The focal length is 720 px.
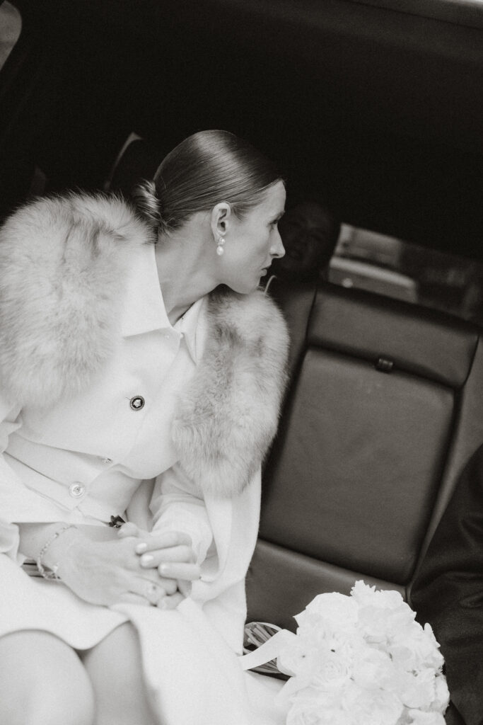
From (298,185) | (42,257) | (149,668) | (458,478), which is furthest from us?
(298,185)

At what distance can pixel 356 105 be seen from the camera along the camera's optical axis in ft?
5.96

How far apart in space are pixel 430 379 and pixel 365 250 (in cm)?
64

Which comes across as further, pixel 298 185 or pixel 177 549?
pixel 298 185

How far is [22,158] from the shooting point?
1.92 metres

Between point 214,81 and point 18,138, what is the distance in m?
0.54

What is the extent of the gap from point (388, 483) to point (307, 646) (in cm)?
66

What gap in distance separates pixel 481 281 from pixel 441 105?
0.69m

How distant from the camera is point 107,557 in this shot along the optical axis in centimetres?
125

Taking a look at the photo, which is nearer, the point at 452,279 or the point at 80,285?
the point at 80,285

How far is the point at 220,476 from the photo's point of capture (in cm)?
147

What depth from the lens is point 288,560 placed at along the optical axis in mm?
1789

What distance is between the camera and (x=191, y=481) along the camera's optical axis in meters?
1.51

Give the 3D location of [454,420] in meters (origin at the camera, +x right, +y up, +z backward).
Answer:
(0.54, -0.15, -1.83)

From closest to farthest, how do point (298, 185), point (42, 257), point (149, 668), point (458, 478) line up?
1. point (149, 668)
2. point (42, 257)
3. point (458, 478)
4. point (298, 185)

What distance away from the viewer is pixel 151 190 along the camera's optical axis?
1562 mm

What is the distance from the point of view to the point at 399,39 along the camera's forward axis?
4.64 feet

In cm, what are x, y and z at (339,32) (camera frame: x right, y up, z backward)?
(20, 66, -145)

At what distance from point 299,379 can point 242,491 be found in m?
0.42

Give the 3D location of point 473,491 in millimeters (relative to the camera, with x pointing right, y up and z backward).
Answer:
(528, -294, -1635)

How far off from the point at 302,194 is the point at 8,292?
1.08 metres

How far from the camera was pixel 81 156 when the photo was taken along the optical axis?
214cm

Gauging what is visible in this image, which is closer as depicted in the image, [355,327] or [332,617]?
[332,617]
